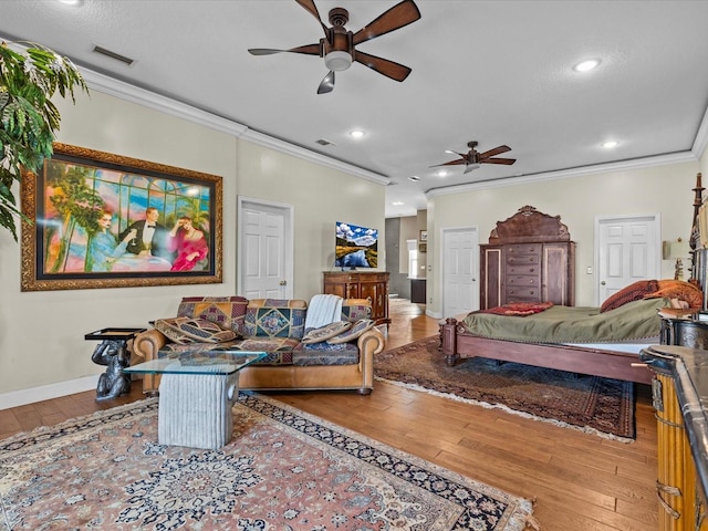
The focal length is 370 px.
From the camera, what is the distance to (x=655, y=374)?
1165 mm

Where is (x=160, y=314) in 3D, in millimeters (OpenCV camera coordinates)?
(-2027, 517, 3877)

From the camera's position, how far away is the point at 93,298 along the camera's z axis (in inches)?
134

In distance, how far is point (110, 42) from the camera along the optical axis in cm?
286

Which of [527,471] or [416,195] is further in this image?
[416,195]

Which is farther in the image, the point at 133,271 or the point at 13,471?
the point at 133,271

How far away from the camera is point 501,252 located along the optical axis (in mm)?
6391

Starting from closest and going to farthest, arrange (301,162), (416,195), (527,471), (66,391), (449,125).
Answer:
(527,471), (66,391), (449,125), (301,162), (416,195)

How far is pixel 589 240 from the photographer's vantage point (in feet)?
20.2

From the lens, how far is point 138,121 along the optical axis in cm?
366

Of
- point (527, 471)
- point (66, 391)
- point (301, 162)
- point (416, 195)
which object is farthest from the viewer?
point (416, 195)

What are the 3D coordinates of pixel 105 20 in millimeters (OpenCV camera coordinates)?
(-1757, -1733, 2611)

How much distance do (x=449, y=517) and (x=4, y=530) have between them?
1.91m

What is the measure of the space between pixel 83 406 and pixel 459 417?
3006mm

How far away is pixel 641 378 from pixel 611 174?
4.21 m

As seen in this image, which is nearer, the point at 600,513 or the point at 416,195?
the point at 600,513

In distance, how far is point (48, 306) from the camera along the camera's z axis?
3.17m

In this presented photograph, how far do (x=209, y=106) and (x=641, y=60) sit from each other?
403cm

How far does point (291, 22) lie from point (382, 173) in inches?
165

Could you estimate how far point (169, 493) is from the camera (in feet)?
6.07

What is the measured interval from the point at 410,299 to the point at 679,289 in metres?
7.91

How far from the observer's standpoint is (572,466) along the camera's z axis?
2133 mm

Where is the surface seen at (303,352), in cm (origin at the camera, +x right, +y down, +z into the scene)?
(-45, 78, 329)
